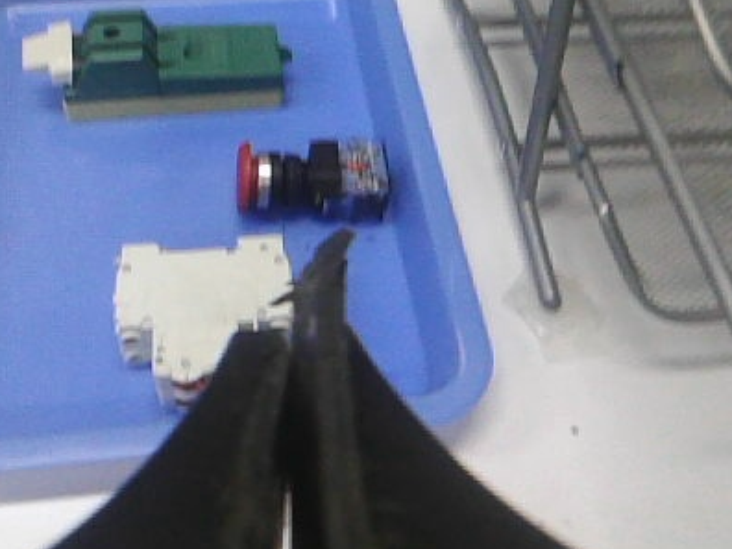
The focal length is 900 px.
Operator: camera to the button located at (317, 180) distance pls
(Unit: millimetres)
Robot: 439 millimetres
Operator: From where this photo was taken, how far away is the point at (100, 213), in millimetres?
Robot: 448 millimetres
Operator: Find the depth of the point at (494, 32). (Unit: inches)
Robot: 21.4 inches
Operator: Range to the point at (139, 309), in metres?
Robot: 0.381 metres
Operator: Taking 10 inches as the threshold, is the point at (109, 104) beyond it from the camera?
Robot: yes
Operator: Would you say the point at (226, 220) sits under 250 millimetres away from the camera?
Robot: no
